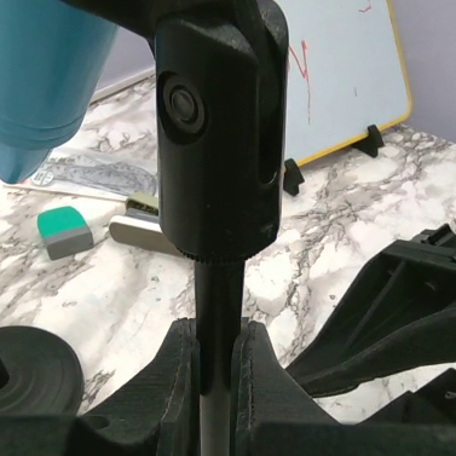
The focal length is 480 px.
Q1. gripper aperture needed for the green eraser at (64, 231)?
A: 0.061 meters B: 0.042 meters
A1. B: 0.042 meters

